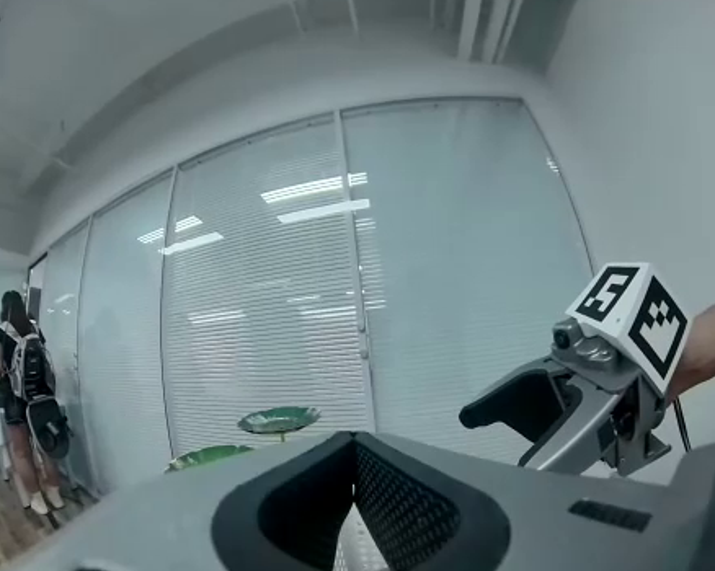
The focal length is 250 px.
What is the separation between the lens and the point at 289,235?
3.699ft

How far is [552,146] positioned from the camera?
105.2 cm

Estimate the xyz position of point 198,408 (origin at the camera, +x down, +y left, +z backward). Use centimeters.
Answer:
(60.6, 80.3, -100.8)

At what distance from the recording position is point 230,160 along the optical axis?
129.7 centimetres

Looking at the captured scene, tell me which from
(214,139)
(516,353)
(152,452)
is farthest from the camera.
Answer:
(214,139)

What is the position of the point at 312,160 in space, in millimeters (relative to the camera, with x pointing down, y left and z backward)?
(-648, 226, -1207)

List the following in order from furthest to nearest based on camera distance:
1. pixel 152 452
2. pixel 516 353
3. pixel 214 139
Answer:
pixel 214 139 > pixel 152 452 > pixel 516 353

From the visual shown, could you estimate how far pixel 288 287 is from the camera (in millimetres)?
1073

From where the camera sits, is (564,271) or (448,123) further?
(448,123)

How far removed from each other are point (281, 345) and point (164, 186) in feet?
4.524

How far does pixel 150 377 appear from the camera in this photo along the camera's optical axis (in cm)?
107.9

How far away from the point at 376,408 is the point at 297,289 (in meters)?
0.608

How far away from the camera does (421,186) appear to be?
1.098 meters

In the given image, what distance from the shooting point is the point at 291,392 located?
0.973m

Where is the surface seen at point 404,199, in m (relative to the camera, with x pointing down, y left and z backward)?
(-0.391, -0.210, -1.095)

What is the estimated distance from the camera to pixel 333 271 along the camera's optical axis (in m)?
1.061

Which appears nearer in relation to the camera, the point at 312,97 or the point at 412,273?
the point at 412,273

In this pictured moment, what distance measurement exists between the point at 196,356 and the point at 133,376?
57.5 cm

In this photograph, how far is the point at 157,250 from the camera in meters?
1.240

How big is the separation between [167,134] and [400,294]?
6.826 ft

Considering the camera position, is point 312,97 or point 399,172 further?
point 312,97

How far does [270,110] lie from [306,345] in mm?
1428

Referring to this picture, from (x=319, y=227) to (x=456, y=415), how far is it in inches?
39.44
